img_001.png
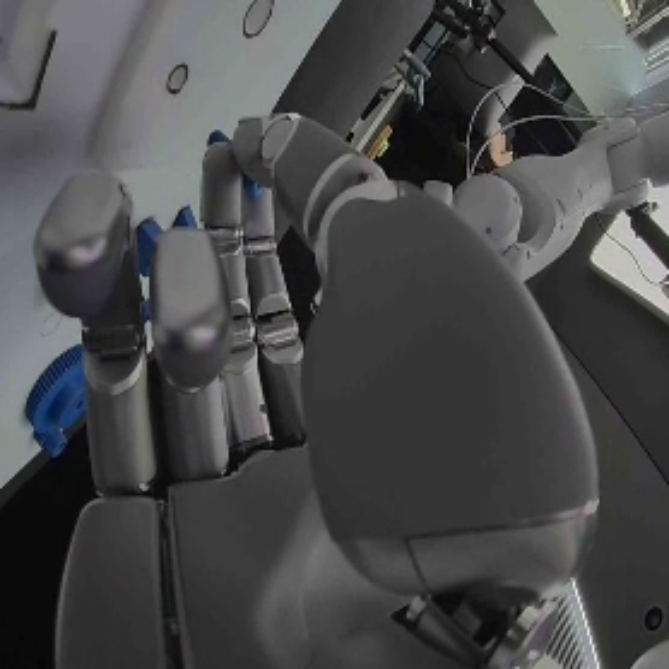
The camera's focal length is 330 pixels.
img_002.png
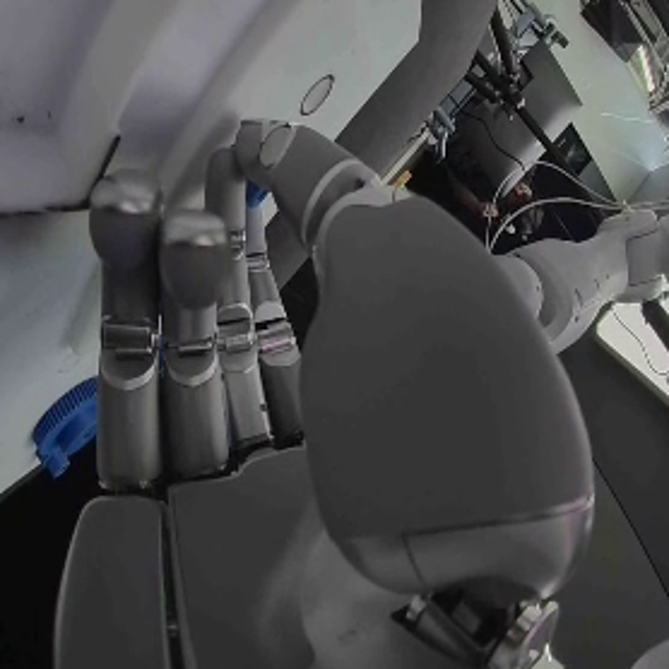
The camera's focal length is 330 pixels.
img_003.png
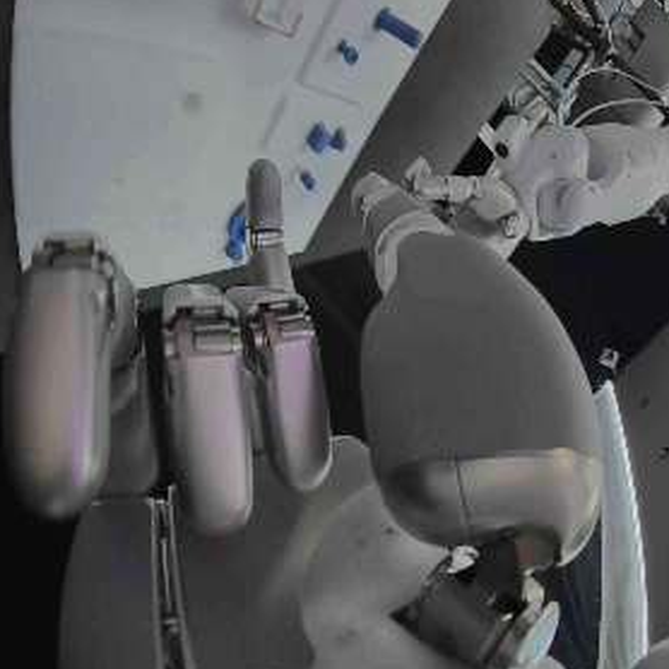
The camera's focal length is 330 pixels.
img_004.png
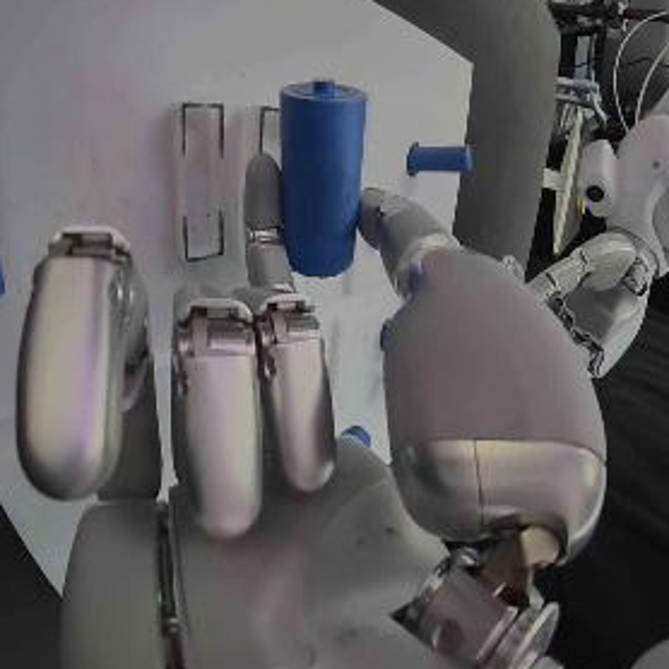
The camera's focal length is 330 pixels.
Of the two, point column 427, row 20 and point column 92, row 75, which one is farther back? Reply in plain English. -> Point column 427, row 20 is further away.
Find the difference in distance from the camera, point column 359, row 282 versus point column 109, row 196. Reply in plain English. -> Point column 359, row 282 sits 0.12 m further back.
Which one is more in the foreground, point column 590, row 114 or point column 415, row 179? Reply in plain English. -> I'd say point column 415, row 179.
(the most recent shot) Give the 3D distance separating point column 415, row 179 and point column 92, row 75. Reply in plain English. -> Around 0.22 m.
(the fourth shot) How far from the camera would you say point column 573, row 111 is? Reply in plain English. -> Depth: 1.07 m.
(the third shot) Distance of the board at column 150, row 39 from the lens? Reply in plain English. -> The camera is 0.15 m from the board at column 150, row 39.
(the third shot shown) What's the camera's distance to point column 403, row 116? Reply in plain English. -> About 0.41 m from the camera.
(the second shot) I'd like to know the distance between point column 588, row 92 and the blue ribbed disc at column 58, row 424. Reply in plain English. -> Close to 3.47 m.
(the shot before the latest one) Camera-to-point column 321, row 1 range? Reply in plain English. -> Approximately 0.20 m.
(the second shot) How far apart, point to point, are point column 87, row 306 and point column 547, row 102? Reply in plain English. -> About 1.67 m apart.
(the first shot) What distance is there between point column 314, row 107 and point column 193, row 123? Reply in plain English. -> Just about 0.22 m.
